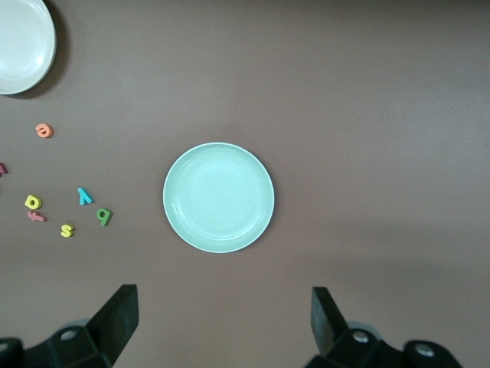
[request] If the hand keeps moving straight where it points, how far until the fingertips are level with the green plate at pixel <218, 196>? Use mm. Digits only.
[reply] 385
[request] If you want to line up with the green plate at pixel <218, 196>, is it a left or a right move?
[reply] left
